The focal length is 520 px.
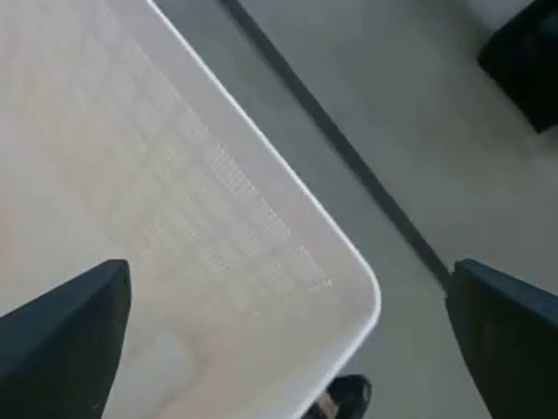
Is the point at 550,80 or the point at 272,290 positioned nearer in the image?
the point at 272,290

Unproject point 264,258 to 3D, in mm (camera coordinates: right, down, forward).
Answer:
(-9, 29, 313)

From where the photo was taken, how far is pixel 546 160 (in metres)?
2.326

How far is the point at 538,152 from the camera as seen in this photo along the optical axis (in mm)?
2318

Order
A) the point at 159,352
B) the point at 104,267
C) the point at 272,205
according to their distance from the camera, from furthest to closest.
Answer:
the point at 159,352 > the point at 272,205 > the point at 104,267

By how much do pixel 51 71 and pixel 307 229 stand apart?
0.214 meters

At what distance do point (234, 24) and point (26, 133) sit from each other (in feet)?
4.950

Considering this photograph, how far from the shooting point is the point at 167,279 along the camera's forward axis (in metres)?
0.393

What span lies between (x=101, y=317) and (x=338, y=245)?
0.193 m

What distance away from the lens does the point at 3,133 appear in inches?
15.81

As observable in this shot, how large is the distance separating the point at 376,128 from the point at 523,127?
0.853 meters

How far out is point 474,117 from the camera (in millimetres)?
2213

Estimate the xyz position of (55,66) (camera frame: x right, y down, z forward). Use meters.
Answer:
(-0.152, -0.097, 0.343)

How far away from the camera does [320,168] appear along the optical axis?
5.630 feet

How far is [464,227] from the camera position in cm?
192.1

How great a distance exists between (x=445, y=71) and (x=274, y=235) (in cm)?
217.1

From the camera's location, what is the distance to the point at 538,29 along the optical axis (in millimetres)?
2189

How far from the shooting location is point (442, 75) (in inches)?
87.69

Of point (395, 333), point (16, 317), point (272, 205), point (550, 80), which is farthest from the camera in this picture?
point (550, 80)

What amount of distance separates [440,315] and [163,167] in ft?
5.061

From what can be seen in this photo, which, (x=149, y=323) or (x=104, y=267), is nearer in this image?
(x=104, y=267)

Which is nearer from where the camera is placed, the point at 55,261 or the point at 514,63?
the point at 55,261

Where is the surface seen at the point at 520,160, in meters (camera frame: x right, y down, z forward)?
(1.018, -0.207, 2.243)
